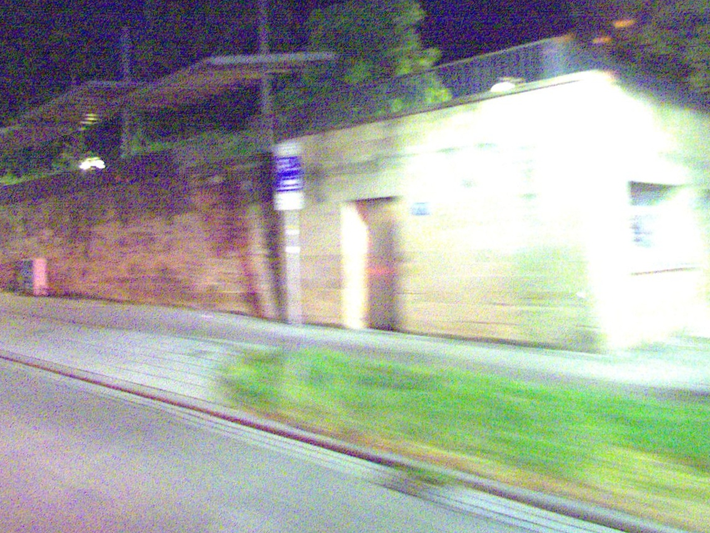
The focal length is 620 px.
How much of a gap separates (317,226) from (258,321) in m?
2.05

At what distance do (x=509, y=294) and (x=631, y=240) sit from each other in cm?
191

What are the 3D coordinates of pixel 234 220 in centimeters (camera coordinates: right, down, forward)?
(-246, -91, 1263)

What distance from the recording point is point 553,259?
8.49 meters

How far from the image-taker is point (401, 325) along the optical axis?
10580 millimetres

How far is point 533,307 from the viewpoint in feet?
28.4

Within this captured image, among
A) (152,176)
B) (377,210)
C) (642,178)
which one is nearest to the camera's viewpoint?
(642,178)

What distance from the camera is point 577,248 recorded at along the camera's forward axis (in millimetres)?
8299

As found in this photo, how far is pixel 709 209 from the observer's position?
10829mm

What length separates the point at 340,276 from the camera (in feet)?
35.2

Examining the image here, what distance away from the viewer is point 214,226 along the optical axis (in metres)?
13.0

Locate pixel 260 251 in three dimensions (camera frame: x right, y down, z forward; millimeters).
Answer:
(-1844, -294, 12102)

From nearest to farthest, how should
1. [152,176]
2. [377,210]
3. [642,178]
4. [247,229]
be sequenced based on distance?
[642,178] < [377,210] < [247,229] < [152,176]

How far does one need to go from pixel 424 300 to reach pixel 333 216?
2.28 metres

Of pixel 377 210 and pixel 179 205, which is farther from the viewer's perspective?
pixel 179 205

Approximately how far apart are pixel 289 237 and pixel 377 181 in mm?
2118

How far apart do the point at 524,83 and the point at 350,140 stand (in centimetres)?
316

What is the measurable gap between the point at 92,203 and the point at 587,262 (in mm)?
12647

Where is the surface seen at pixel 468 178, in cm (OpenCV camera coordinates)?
(168, -127, 926)

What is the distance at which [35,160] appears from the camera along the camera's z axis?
39775 mm

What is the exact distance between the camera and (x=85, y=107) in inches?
838

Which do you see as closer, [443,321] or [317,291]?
[443,321]

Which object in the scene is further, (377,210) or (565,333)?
(377,210)
